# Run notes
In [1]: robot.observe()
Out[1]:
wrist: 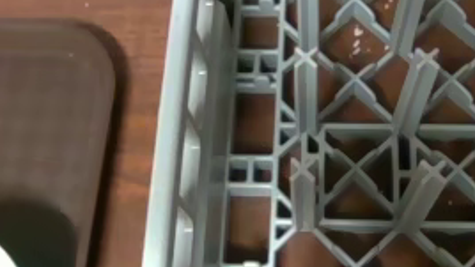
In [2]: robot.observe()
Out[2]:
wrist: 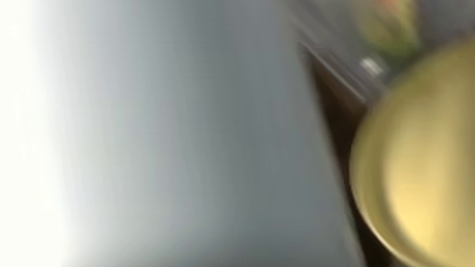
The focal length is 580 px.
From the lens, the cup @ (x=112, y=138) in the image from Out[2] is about 8 cm away.
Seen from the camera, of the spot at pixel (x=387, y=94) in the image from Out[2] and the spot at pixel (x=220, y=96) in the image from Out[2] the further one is the spot at pixel (x=387, y=94) in the image from Out[2].
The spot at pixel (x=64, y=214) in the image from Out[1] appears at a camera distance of 33 cm.
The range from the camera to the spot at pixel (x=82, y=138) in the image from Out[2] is 8 cm.
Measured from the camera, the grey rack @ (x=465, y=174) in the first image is 29 cm away.
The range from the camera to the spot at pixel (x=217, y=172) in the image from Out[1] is 30 cm.
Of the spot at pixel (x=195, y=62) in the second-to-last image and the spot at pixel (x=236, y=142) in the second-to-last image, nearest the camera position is the spot at pixel (x=195, y=62) in the second-to-last image.
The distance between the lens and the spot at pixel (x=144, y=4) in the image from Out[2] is 9 cm.
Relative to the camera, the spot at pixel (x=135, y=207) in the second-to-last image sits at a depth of 33 cm.
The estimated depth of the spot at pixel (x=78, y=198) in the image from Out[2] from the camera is 7 cm.
